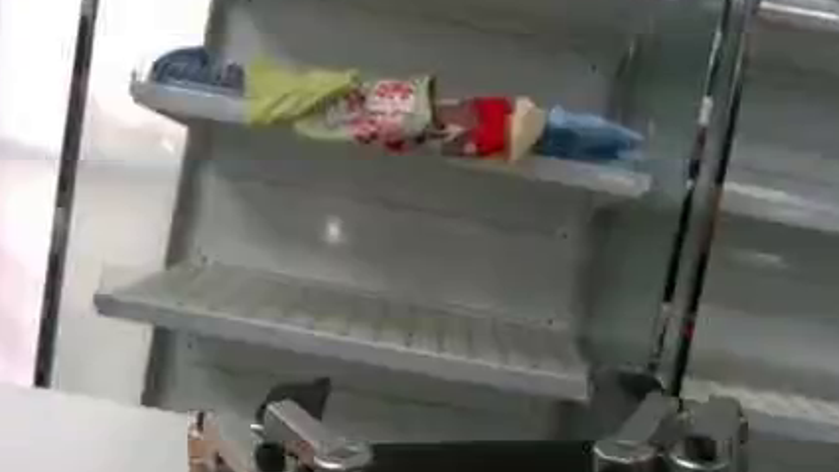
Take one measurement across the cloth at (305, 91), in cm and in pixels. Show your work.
Physical span ≈ 17.1 cm
Endpoints: (247, 91), (350, 91)
Span in the image = 350 - 247 = 103 px
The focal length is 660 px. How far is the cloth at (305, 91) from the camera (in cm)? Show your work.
Depth = focal length × physical span / span in the image = 660 × 17.1 / 103 = 109.6 cm
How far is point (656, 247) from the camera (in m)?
1.068
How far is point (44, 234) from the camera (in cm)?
169.9
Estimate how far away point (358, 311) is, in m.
1.299
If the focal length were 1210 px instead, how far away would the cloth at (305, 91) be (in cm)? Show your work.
Depth = focal length × physical span / span in the image = 1210 × 17.1 / 103 = 200.9 cm
